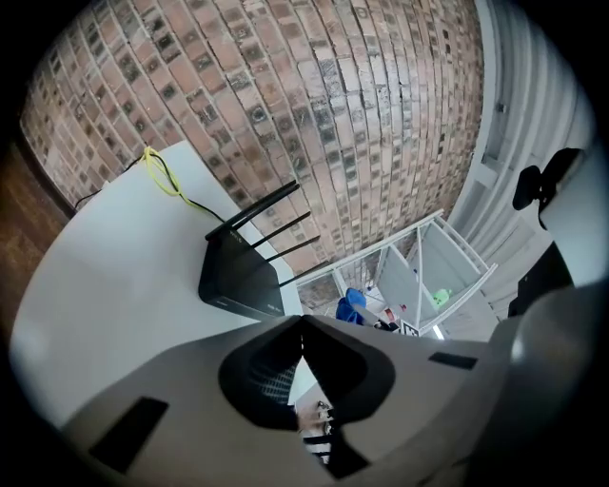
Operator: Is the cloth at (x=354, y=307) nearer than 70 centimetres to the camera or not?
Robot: yes
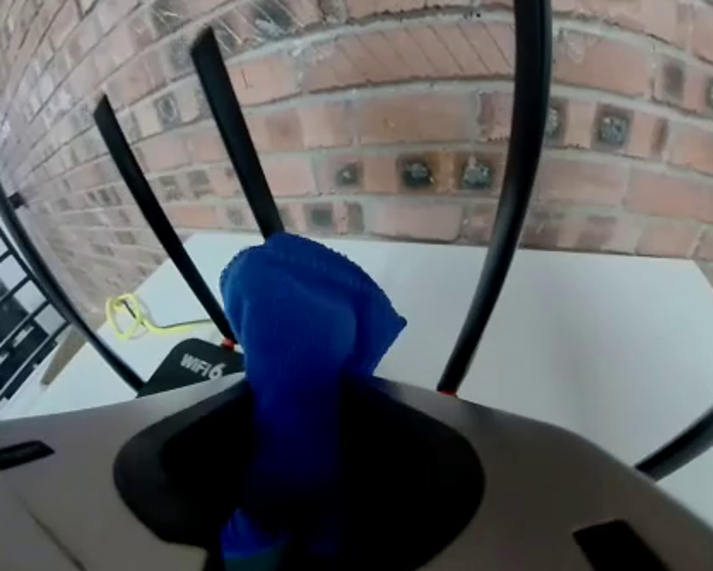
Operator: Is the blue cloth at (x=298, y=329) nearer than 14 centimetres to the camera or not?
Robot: yes
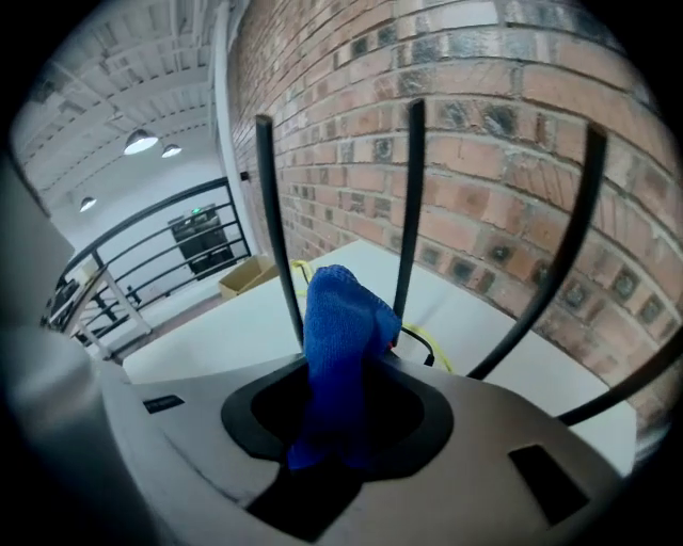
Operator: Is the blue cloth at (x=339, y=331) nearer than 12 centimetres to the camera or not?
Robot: yes
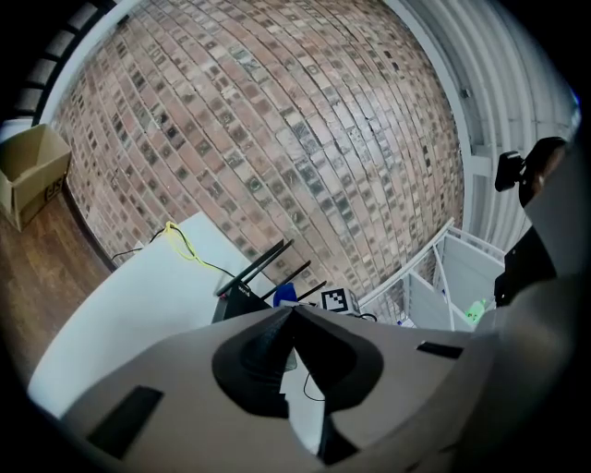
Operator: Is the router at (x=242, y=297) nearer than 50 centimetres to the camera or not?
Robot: yes
